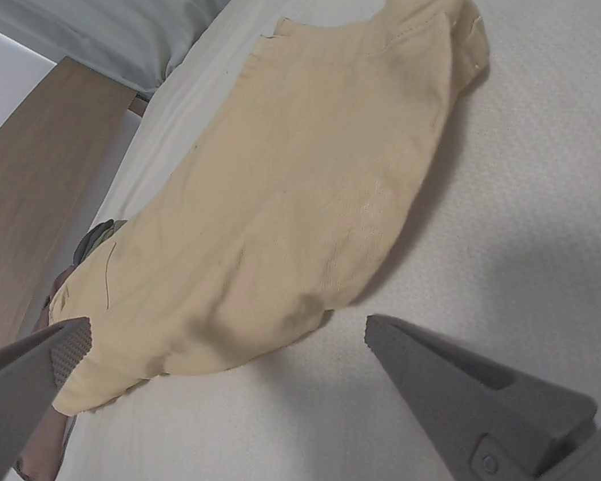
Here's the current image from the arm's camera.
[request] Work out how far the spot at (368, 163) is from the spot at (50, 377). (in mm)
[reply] ~114 millimetres
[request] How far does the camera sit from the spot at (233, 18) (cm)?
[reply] ~54.0 centimetres
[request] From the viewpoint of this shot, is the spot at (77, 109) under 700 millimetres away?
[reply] No
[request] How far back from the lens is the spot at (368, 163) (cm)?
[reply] ~9.5 centimetres
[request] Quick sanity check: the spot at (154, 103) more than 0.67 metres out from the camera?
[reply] Yes
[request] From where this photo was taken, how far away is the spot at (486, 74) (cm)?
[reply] ~9.5 centimetres
